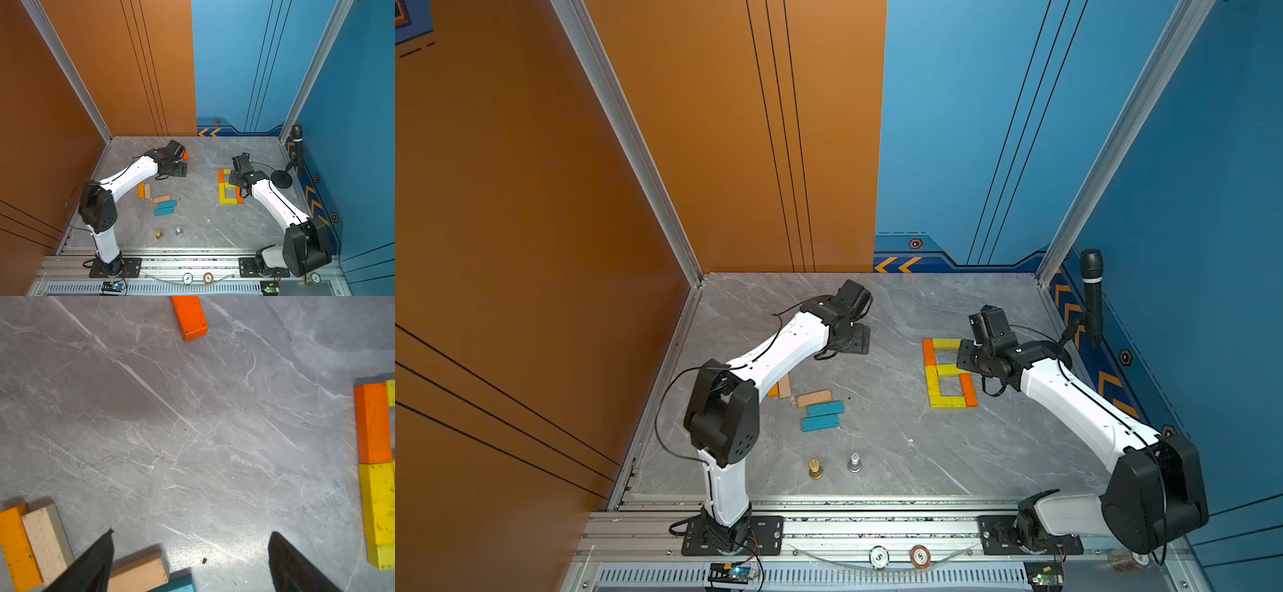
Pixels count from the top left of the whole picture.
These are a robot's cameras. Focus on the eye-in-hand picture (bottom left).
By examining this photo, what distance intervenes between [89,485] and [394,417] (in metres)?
0.392

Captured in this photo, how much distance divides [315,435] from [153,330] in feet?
0.777

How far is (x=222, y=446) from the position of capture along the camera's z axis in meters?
0.220

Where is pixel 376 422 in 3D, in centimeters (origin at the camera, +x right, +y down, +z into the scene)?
(21.4, -2.5, 21.8)

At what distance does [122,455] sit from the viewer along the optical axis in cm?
21.2

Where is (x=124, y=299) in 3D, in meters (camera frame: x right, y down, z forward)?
(-0.089, -0.166, 0.212)

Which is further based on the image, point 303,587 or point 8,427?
point 8,427

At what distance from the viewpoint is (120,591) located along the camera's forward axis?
20.1 cm

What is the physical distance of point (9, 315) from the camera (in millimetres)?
202

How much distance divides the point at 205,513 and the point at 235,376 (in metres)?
0.163

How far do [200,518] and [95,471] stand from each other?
138 millimetres

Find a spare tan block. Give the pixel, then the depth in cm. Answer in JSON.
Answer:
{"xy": [136, 576], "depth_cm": 20.1}

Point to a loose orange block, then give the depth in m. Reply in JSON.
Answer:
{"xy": [188, 311], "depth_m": 0.203}

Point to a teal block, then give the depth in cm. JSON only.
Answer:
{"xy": [172, 590], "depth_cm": 20.3}

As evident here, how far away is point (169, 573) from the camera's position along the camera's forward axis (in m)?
0.217

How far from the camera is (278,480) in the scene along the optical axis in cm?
22.5

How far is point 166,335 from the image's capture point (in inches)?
8.48

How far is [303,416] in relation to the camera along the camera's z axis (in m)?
0.227

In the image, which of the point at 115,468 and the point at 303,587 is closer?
the point at 303,587
